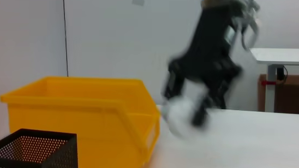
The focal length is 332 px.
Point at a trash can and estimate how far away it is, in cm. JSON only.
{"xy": [85, 117], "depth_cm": 46.8}
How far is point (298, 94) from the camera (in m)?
2.20
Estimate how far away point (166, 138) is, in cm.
62.5
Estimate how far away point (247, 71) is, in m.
2.56
